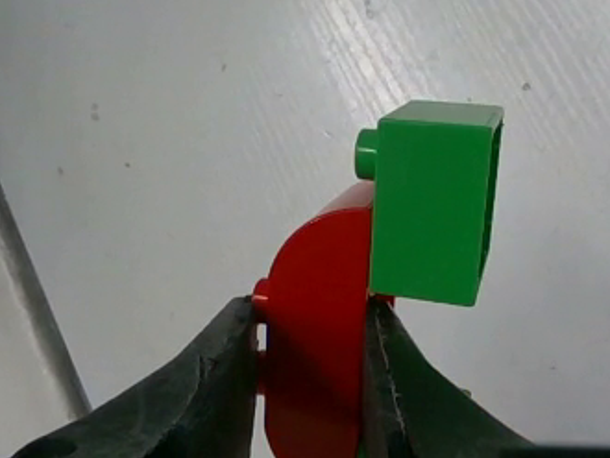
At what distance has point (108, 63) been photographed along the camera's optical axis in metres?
0.378

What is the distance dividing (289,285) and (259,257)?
207 mm

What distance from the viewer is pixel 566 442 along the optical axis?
0.278 meters

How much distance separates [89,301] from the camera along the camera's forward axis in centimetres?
39.6

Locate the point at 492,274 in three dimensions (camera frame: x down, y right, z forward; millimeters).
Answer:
(18, 75, 288)

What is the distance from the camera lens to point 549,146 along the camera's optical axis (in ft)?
0.899

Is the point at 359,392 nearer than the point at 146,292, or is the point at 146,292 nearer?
the point at 359,392

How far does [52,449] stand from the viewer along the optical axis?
75mm

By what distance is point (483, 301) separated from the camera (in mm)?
291

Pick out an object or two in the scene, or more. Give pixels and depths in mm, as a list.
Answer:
- red half-disc (318, 386): 139 mm
- green block (433, 202): 120 mm

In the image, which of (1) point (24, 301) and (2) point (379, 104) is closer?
(2) point (379, 104)

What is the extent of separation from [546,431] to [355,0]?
0.194 m

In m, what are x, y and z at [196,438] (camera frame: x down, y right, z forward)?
(0.024, -0.012, 0.084)

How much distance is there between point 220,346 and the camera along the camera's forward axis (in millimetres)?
113

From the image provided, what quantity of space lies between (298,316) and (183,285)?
0.235 m

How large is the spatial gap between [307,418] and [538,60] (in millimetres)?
189

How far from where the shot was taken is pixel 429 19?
0.964ft
